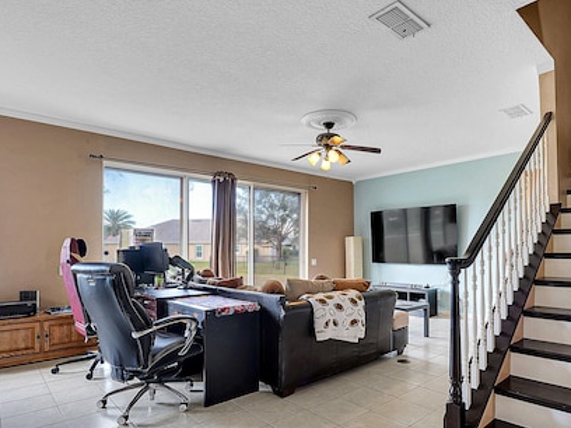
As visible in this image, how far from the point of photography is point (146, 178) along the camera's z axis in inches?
224

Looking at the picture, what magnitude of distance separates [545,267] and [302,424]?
217 cm

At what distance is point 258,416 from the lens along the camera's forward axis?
2.68 m

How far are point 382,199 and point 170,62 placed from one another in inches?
213

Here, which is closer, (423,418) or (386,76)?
(423,418)

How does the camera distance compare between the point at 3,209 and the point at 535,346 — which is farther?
the point at 3,209

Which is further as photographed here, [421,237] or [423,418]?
[421,237]

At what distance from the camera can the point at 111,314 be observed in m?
2.69

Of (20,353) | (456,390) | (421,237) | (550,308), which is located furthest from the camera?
(421,237)

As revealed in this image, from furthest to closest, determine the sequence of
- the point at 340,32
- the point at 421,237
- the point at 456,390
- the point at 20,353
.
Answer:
1. the point at 421,237
2. the point at 20,353
3. the point at 340,32
4. the point at 456,390

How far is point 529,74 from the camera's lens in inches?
133

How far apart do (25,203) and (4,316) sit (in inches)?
51.2

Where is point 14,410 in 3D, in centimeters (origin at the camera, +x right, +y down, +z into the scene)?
(-207, 153, 297)

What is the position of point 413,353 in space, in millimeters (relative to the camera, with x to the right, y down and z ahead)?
(1526, 1648, 4149)

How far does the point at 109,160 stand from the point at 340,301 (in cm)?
374

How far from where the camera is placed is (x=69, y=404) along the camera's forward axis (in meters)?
3.05

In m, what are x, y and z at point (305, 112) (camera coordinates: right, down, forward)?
(0.26, -1.16, 4.43)

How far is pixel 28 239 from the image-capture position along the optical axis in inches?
182

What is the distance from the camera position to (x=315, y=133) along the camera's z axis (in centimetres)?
518

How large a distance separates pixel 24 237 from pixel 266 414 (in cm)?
363

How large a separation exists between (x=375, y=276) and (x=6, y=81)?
21.3 ft

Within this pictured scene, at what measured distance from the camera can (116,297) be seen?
8.47 ft

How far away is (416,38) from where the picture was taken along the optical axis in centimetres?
285
